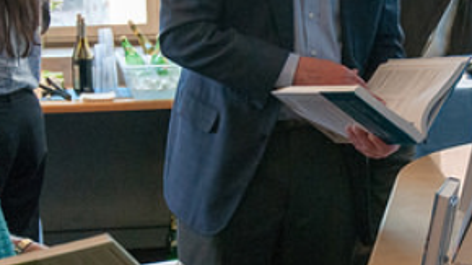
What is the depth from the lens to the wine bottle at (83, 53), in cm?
450.4
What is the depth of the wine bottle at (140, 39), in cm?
486.7
